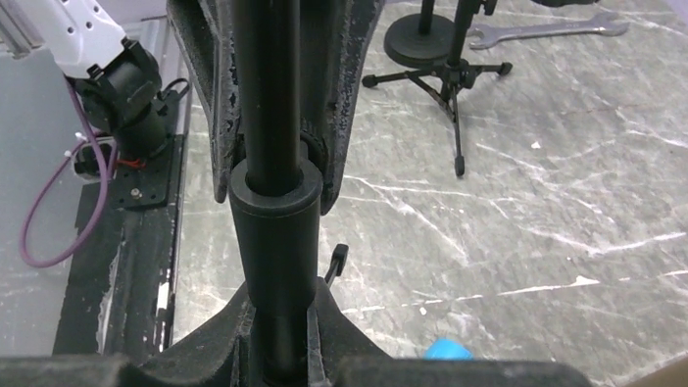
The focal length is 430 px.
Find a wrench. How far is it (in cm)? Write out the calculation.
Pixel: (598, 24)
Edges: (477, 37), (624, 22)
Apparent size = √((624 − 477)² + (37 − 22)²) = 148 px
True size ≈ 20.8 cm
Distance from the camera = focal length × true size / apparent size = 430 × 20.8 / 148 = 60.4 cm
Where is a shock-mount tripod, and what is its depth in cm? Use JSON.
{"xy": [457, 72], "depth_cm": 49.3}
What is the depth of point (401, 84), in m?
0.585
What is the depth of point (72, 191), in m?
0.544
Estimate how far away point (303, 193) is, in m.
0.083
